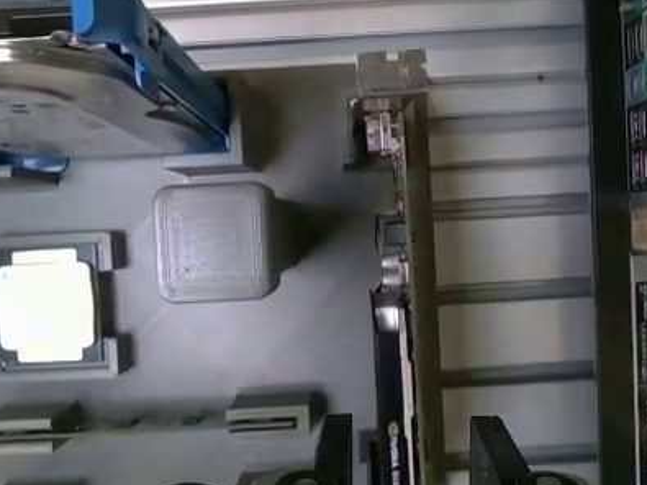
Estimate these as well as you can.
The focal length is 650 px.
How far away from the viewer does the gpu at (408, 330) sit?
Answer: Around 8.8 in.
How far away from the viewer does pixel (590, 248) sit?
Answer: Around 11.5 in.
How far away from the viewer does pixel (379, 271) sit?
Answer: Around 11.6 in.
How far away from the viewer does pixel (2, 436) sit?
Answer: Around 11.2 in.
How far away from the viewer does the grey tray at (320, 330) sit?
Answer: Around 11.7 in.
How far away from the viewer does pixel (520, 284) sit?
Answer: Around 11.6 in.
